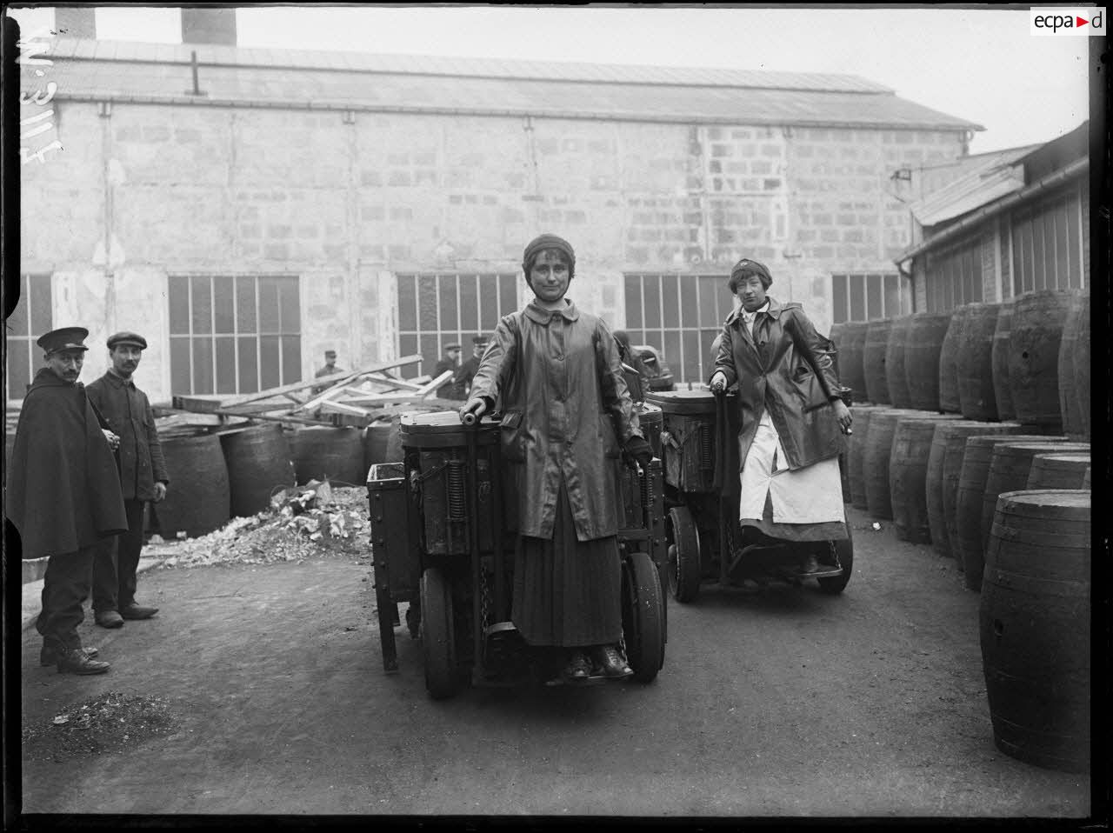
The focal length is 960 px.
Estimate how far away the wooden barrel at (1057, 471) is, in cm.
416.8
